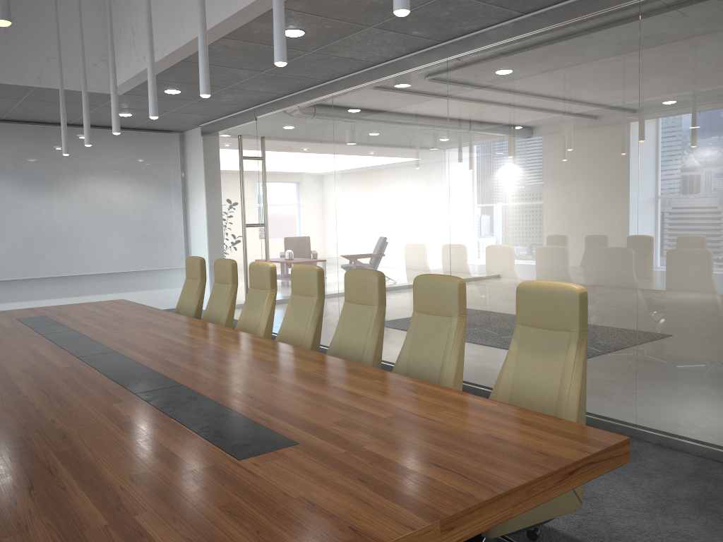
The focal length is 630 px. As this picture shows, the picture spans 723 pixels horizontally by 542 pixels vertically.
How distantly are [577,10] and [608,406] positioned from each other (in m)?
3.20

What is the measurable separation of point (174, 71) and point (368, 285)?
13.3 feet

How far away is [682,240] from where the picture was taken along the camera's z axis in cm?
453

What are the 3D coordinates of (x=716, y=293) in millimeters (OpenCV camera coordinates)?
(2479, 155, 4366)

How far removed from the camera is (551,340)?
11.3ft

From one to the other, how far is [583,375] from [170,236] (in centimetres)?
957

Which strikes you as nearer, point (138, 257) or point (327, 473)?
point (327, 473)

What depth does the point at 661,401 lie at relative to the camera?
4744mm

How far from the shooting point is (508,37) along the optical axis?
18.3 ft

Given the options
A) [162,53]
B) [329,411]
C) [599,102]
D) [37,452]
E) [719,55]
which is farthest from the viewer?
[162,53]

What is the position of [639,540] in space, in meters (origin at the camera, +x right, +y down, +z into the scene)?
(1.50, 1.46, 3.39)

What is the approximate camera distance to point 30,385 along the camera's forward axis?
3527mm

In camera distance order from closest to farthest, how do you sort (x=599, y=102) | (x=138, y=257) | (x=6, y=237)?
(x=599, y=102) → (x=6, y=237) → (x=138, y=257)

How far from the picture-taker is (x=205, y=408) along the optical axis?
300 cm

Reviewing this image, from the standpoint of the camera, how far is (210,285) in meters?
11.2

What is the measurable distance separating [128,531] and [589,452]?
5.26ft

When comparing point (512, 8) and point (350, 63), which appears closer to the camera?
point (512, 8)

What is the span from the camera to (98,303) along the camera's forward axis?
7.20 meters

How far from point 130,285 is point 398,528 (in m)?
10.5

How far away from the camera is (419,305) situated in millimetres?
4183

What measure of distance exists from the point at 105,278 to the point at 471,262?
7465mm

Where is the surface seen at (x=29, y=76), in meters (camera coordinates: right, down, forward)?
(-3.91, -2.29, 7.37)

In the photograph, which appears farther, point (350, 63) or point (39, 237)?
point (39, 237)
